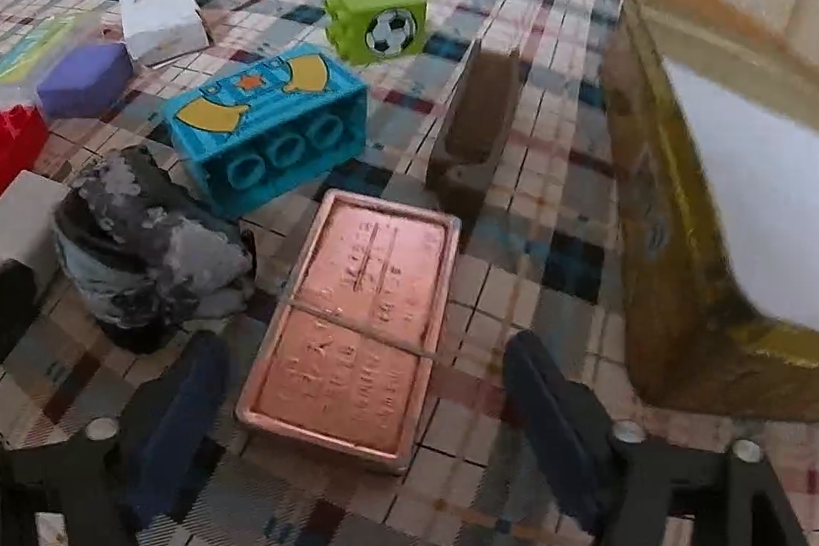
**Question:** Would the robot find the copper tin located at (339, 377) narrow enough for its fingers, which open to 10 cm?
**Answer:** Yes.

**Question:** In comparison to the copper tin located at (339, 377), how is the green cube located at (379, 16) placed relative to the camera: farther or closer?
**Answer:** Farther.

**Question:** Which direction on screen, down or up, brings the green cube located at (379, 16) to the copper tin located at (339, 377)?
**Answer:** Down.

